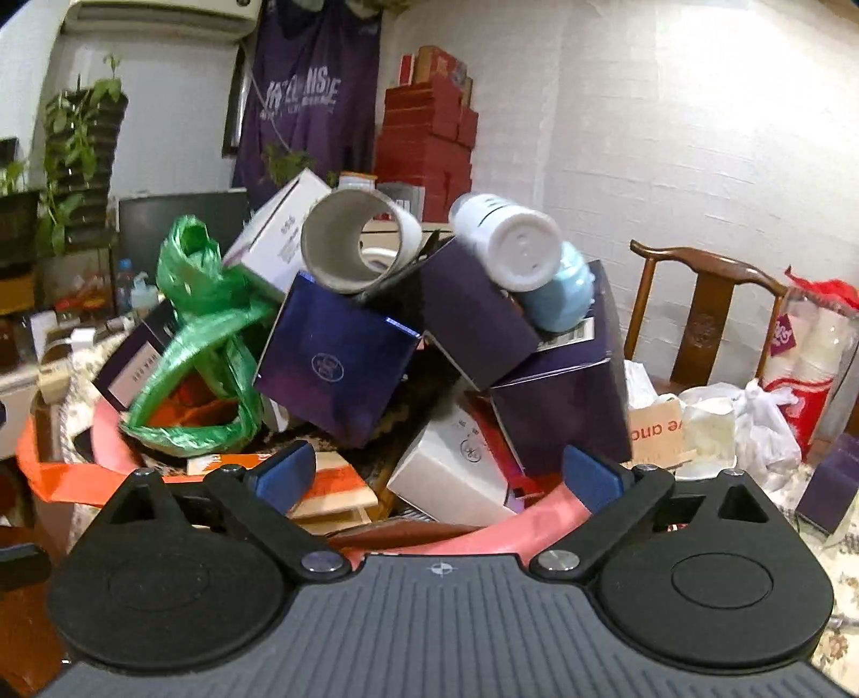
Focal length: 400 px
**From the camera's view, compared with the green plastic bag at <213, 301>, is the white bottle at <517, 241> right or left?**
right

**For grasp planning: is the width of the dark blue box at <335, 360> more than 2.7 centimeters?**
yes

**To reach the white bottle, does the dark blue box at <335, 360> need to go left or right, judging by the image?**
right

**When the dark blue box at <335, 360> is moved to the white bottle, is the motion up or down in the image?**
up

